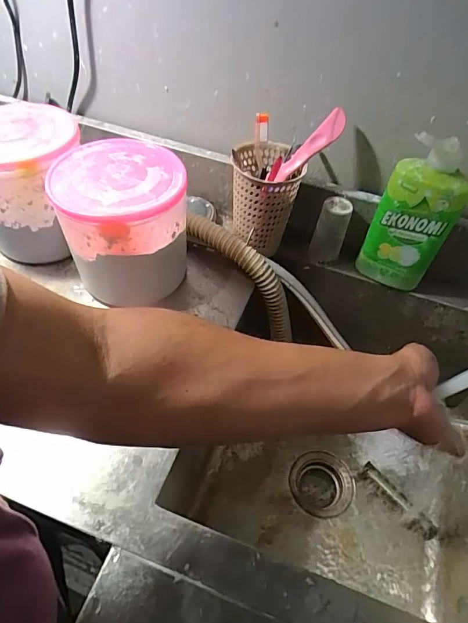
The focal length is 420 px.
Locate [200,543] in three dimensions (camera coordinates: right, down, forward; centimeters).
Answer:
(-3.2, 21.9, 39.6)

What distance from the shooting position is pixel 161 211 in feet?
1.526

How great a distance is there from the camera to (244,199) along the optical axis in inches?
22.39

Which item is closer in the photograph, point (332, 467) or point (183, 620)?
point (183, 620)

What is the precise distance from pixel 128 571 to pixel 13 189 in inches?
17.17

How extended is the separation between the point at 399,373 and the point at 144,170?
1.199 ft

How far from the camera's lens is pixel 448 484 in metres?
0.660

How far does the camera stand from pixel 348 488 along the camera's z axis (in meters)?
0.744

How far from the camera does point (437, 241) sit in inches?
21.60

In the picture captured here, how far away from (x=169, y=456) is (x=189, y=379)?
198 millimetres

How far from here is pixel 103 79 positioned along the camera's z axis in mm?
815

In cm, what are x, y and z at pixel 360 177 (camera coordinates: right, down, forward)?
(18.2, -19.4, 60.5)

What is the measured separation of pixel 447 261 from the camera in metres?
0.616

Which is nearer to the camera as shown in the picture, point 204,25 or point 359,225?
point 204,25

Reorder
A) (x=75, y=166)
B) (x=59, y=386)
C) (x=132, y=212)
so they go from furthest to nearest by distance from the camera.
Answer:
1. (x=75, y=166)
2. (x=132, y=212)
3. (x=59, y=386)

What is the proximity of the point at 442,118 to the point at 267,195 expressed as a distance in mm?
229

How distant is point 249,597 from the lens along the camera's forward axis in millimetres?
373

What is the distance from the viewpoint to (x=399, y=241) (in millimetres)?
570

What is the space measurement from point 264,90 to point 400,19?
0.186 meters

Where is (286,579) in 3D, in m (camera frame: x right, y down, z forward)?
(0.048, 0.244, 0.381)

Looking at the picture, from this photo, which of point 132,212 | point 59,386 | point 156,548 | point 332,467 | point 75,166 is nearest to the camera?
point 59,386

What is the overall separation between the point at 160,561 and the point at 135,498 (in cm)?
6.2

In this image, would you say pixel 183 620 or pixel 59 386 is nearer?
pixel 59 386
